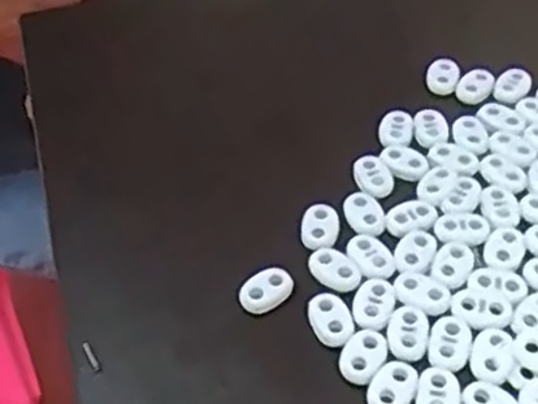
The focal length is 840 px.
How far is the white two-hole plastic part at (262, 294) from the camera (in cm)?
33.5
